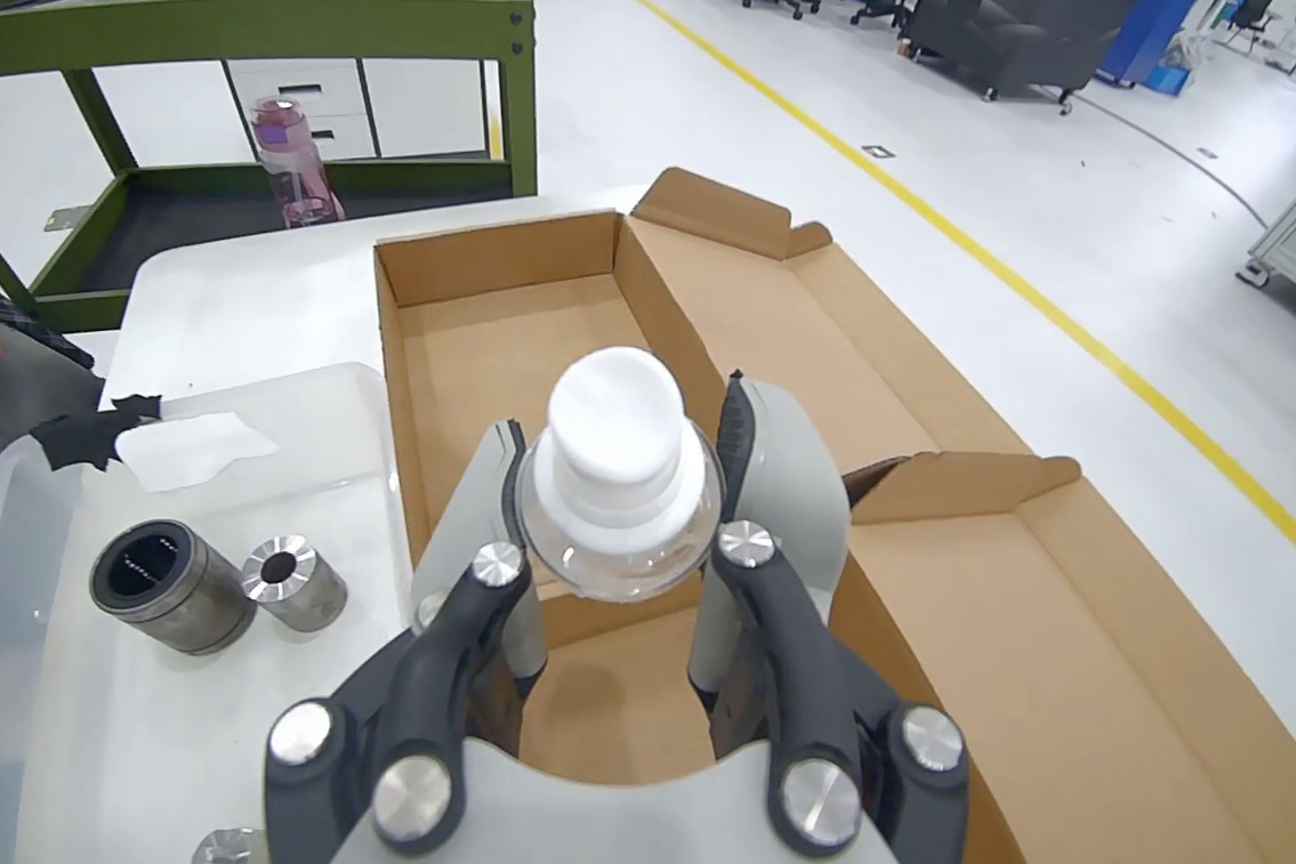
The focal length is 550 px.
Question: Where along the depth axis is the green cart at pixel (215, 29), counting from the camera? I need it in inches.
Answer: Estimated at 18.6 in.

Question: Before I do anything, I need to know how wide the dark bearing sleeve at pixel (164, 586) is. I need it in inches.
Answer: Somewhere near 2.2 in.

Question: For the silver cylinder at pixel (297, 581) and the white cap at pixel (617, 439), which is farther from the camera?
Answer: The silver cylinder is the more distant one.

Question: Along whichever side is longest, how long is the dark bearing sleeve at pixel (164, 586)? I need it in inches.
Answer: Roughly 3.3 in at its longest.

